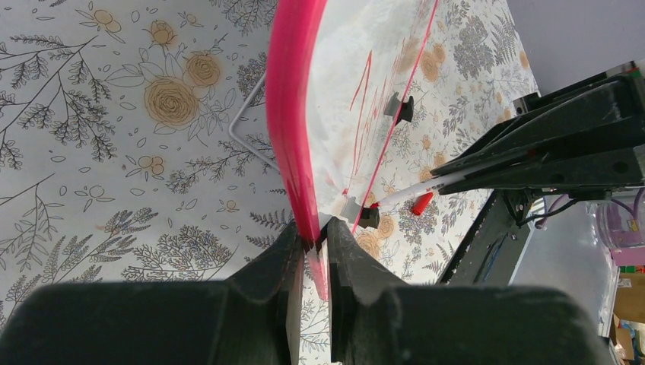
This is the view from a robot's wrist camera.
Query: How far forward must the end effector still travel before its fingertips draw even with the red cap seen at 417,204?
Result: Still 16.6 centimeters.
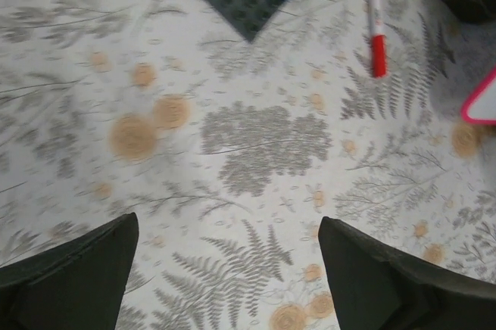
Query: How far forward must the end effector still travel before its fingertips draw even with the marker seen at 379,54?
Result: Still 23.0 centimeters.
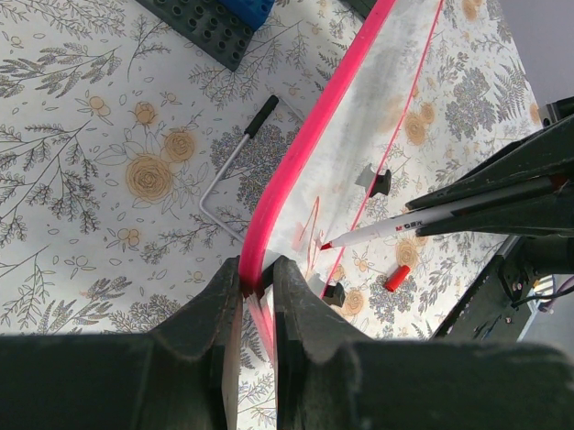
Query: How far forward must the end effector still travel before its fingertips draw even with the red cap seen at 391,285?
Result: Still 15.5 centimeters.
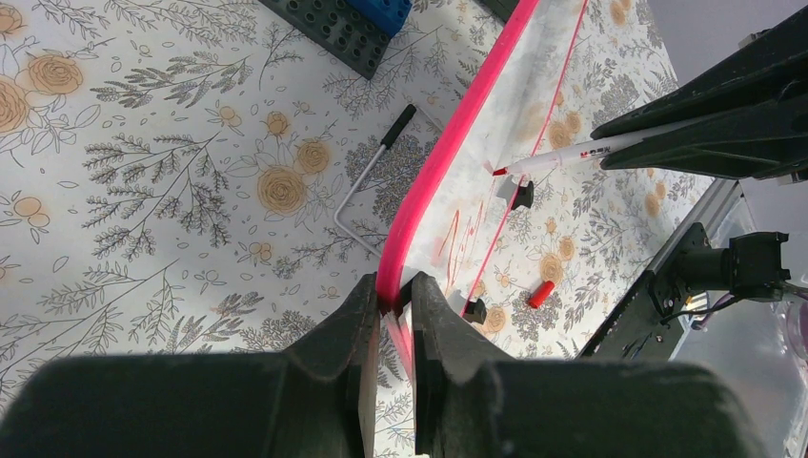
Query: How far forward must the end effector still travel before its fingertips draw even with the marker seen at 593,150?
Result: Still 8.6 centimeters.
